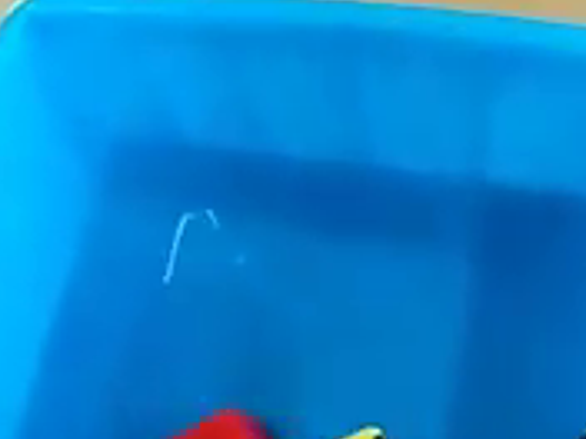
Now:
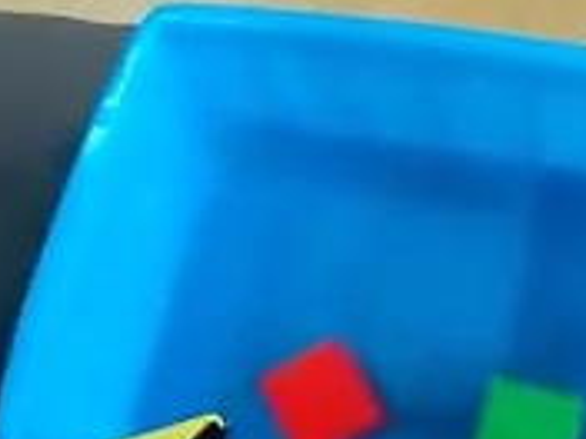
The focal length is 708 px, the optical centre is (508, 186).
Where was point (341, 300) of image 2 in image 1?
[246, 357]
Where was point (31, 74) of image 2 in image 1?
out of view
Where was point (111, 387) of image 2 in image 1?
out of view
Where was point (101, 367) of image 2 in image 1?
out of view
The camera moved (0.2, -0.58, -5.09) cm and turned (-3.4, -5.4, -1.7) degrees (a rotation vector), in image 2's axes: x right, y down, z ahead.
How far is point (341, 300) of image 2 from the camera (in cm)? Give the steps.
Same point in image 1: (246, 357)
Lens distortion: too large to triangulate
Estimated depth ~ 25.5 cm
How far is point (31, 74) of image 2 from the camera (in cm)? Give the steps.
Same point in image 1: out of view, so can't triangulate
Estimated depth ~ 32.1 cm
